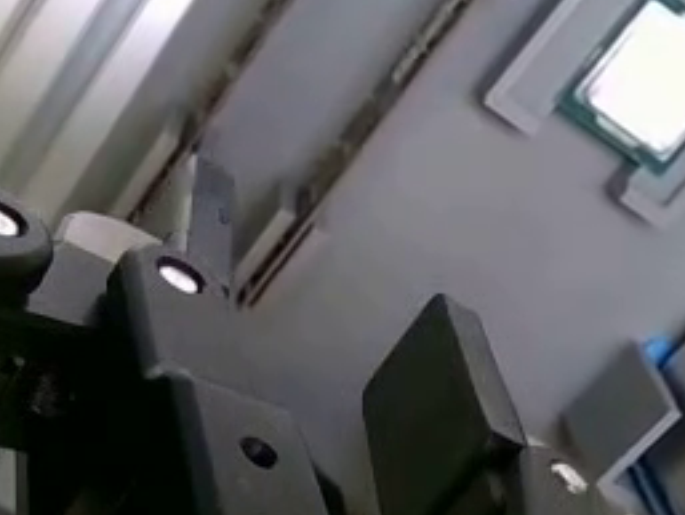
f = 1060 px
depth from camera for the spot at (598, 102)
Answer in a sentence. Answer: The scene depth at the spot at (598, 102) is 274 millimeters.
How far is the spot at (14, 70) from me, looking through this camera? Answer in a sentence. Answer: The estimated depth of the spot at (14, 70) from the camera is 281 millimeters.
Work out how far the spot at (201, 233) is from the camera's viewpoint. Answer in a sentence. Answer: From where the picture was taken, the spot at (201, 233) is about 128 millimeters away.
